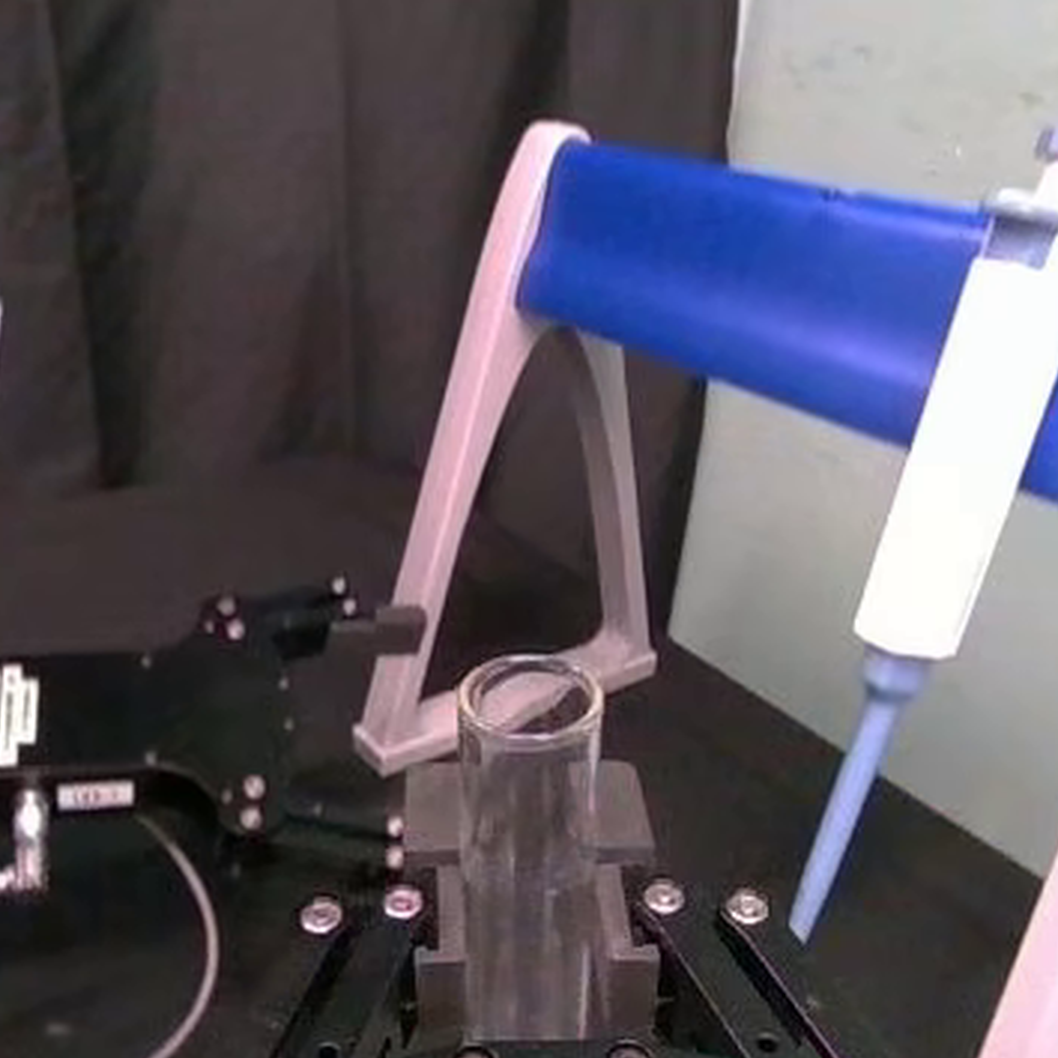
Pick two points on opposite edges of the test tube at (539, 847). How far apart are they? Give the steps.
Real size ≈ 1.6 cm
Edge pixels: (461, 847), (596, 847)
Size in the image = 596 - 461 = 135 px
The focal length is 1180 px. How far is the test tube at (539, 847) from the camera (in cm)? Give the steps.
Distance from the camera = focal length × real size / size in the image = 1180 × 1.6 / 135 = 14.0 cm
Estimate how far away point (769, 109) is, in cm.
89.0
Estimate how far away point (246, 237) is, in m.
0.80
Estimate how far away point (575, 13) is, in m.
0.83
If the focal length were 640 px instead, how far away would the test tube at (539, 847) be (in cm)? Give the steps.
Distance from the camera = focal length × real size / size in the image = 640 × 1.6 / 135 = 7.6 cm
